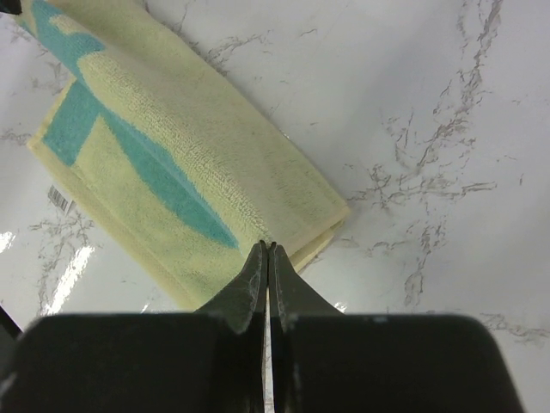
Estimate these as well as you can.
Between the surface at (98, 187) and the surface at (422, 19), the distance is 26.9cm.
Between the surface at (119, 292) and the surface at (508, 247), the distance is 29.2cm.
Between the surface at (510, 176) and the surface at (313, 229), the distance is 12.2cm.
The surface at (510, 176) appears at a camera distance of 19.7cm.
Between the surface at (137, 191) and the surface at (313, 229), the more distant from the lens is the surface at (137, 191).
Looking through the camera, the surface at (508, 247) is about 19.9cm away.
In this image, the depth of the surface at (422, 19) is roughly 20.6cm.
